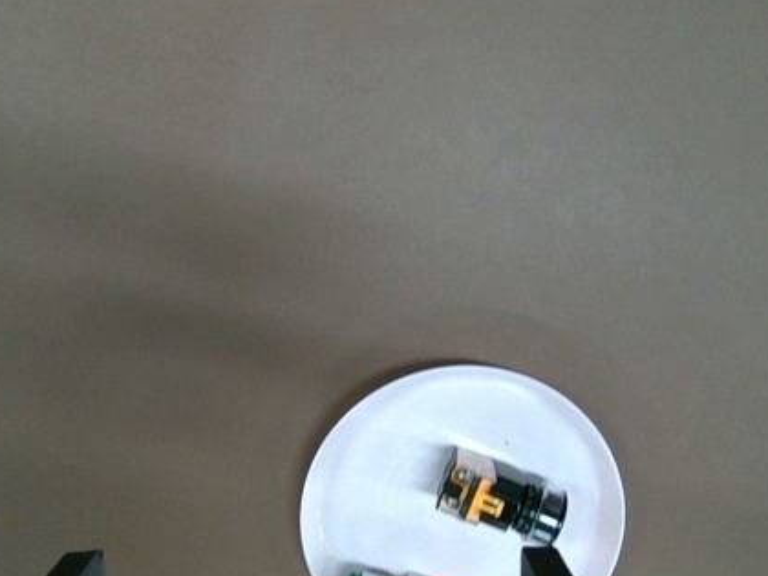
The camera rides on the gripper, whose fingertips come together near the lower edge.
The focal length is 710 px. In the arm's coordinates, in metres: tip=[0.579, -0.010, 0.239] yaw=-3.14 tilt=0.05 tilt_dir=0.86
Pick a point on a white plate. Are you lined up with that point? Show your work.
White plate: pixel (368, 494)
Spot straight below the gripper: (350, 343)
Gap right in the picture ~ 0.009 m
Gap up in the picture ~ -0.091 m
Picture right, in the arm's axes = (cos(yaw), sin(yaw)) = (cos(-3.14), sin(-3.14)) = (-1.000, -0.002)
Picture up, in the arm's axes = (-sin(yaw), cos(yaw)) = (0.002, -1.000)
Move = gap right * picture right + gap up * picture up = 0.009 * (-1.000, -0.002) + (-0.091) * (0.002, -1.000) = (-0.009, 0.091) m
Target = tip + move = (0.579, -0.010) + (-0.009, 0.091) = (0.570, 0.081) m
Length of the move = sqrt((-0.009)**2 + 0.091**2) = 0.091 m
Lined up (within 0.02 m)? 0.091 >= 0.02, so no
